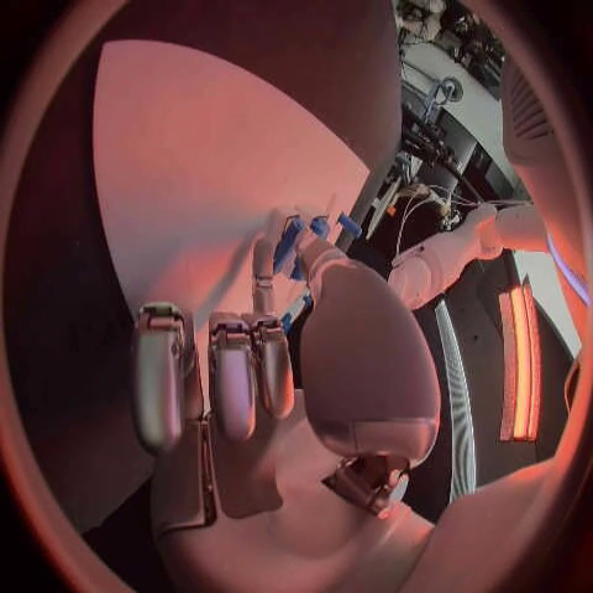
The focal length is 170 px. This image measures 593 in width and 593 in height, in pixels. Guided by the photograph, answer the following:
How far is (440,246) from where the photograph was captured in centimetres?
30.8

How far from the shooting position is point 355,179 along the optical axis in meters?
0.245

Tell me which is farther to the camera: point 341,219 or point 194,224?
point 341,219

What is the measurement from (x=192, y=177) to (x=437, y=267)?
1.499 ft

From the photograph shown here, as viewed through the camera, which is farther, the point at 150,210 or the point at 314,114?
the point at 314,114

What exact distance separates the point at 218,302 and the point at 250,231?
0.054 metres

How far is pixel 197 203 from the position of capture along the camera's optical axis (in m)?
0.070

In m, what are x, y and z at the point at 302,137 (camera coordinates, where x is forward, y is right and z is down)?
(0.100, 0.006, -0.091)

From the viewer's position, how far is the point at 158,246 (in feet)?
0.208

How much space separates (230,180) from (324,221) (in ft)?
0.353

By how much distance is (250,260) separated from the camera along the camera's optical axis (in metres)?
0.138

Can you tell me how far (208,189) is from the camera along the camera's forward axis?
0.071 m

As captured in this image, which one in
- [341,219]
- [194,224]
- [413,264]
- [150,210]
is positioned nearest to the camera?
[150,210]

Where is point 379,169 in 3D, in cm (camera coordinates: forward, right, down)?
(37.0, 23.6, -27.3)

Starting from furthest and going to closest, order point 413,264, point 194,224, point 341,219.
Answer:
point 413,264, point 341,219, point 194,224

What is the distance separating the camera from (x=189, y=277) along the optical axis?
91 millimetres

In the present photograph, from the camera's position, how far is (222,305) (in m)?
0.139

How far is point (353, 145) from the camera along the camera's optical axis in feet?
0.558

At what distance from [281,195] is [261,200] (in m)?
0.022

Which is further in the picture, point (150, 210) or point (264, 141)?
point (264, 141)

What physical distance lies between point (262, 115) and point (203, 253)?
72 millimetres

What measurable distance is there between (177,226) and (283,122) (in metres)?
0.078

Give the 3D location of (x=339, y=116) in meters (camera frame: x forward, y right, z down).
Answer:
(0.115, 0.042, -0.130)
